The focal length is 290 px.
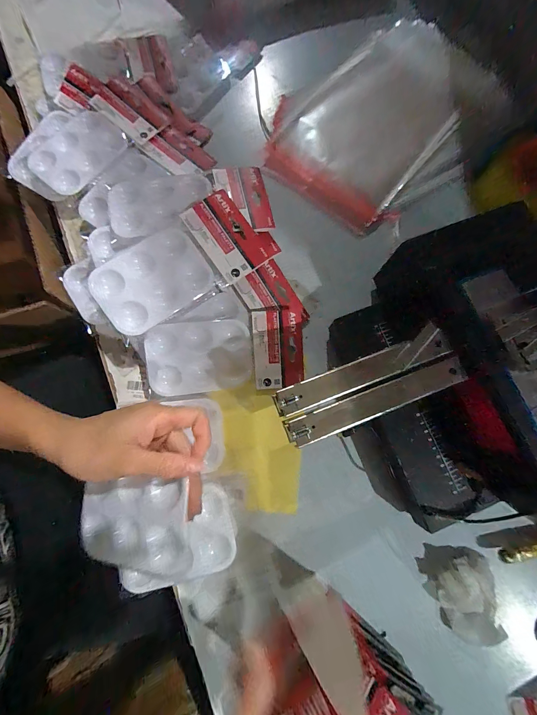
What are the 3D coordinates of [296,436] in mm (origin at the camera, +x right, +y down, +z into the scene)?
(24, 70, 253)

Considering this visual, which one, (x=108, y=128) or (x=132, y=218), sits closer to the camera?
(x=132, y=218)

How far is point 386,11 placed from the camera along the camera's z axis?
0.482m

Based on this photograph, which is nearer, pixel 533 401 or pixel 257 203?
pixel 533 401

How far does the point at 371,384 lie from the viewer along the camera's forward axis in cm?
27.6

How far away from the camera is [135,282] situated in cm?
32.4

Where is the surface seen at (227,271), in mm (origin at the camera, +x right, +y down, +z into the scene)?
(-49, -103, 343)

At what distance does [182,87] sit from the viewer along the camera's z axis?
1.506 feet

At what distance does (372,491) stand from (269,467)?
0.426ft

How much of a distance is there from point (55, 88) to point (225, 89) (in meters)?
0.248

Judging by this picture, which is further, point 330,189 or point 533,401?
point 330,189

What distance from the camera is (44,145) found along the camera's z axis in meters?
0.395

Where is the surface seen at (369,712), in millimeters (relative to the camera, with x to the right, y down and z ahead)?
(80, 282, 228)

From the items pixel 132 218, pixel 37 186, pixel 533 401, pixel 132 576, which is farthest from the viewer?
pixel 37 186

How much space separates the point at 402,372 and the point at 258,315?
0.593ft

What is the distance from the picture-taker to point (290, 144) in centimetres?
44.4

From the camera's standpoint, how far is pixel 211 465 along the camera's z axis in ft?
1.124

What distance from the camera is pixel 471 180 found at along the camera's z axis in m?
0.437

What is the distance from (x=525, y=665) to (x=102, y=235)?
27.46 inches

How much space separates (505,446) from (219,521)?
0.306 m

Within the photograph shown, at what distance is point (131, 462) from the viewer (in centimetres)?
21.5

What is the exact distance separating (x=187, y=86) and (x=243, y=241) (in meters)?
0.325

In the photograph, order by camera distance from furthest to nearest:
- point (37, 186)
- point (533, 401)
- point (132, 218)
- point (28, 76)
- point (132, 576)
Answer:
point (28, 76)
point (37, 186)
point (132, 218)
point (132, 576)
point (533, 401)
